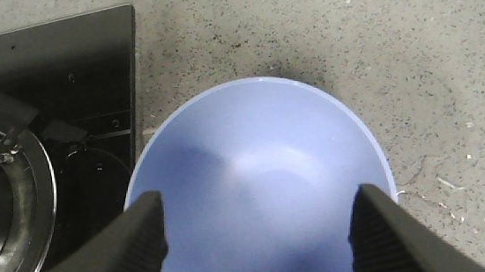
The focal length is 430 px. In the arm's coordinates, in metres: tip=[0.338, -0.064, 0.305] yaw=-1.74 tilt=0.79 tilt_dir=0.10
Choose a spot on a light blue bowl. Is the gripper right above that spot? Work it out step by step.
Light blue bowl: at (258, 165)
Going straight down, the gripper lands at: (332, 251)
Error right in the picture ≈ -0.048 m
Error up in the picture ≈ 0.059 m
Picture right, in the arm's axes = (cos(yaw), sin(yaw)) = (cos(-1.74), sin(-1.74)) = (-0.168, -0.986)
Picture up, in the arm's axes = (-sin(yaw), cos(yaw)) = (0.986, -0.168)
Move = error right × picture right + error up × picture up = -0.048 × (-0.168, -0.986) + 0.059 × (0.986, -0.168) = (0.066, 0.037) m
Goal = tip + move = (0.338, -0.064) + (0.066, 0.037) = (0.404, -0.027) m
Distance to move = √(0.066² + 0.037²) = 0.076 m
Lined up (within 0.02 m)? 0.076 ≥ 0.02, so no
